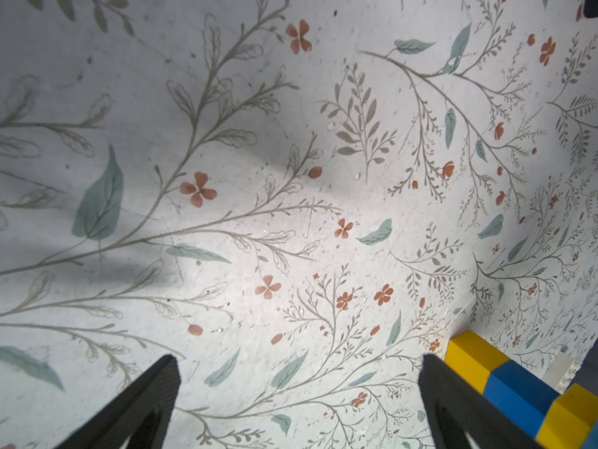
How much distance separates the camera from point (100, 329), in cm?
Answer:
roughly 11.0 centimetres
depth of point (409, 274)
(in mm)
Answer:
roughly 192 millimetres
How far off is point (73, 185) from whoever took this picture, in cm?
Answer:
roughly 9.2 centimetres
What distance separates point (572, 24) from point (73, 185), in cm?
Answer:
roughly 32.2 centimetres
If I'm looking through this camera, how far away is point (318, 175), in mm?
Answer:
roughly 134 millimetres
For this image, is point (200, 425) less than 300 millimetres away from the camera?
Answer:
yes
